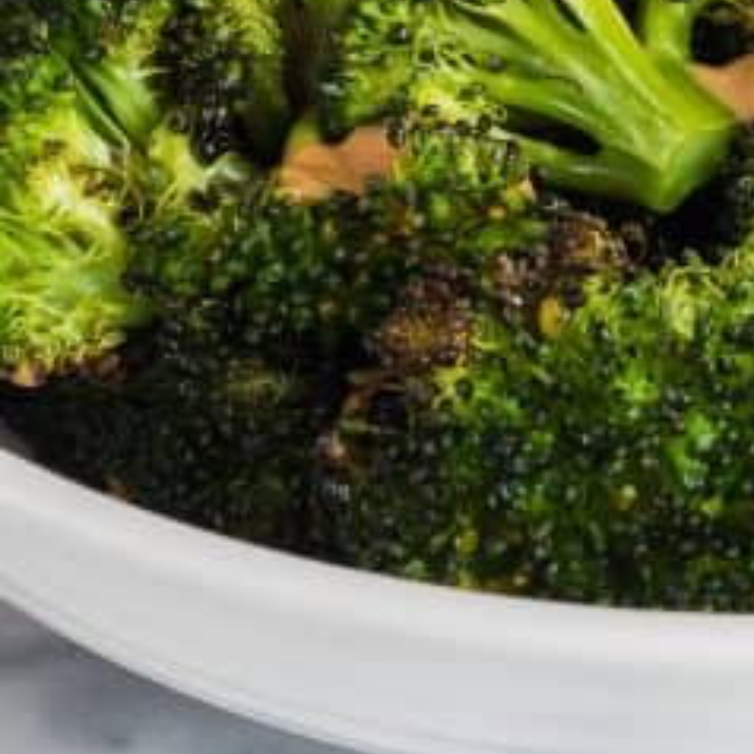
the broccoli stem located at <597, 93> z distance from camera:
595 millimetres
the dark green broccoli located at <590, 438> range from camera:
551 millimetres
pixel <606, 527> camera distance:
551 millimetres
